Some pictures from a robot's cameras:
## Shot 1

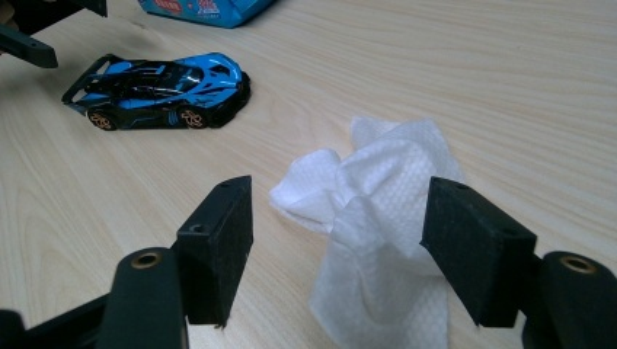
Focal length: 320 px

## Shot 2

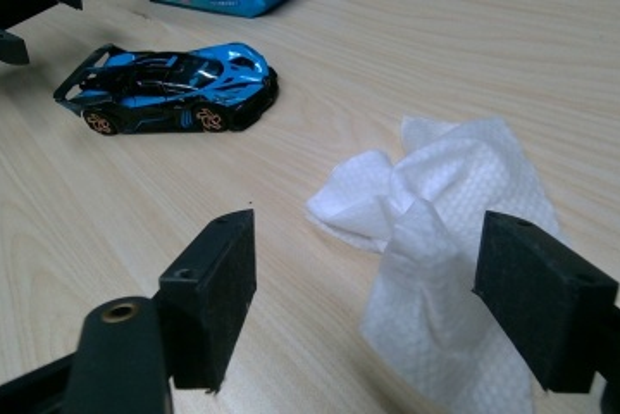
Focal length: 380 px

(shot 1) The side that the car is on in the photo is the left.
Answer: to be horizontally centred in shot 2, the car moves right.
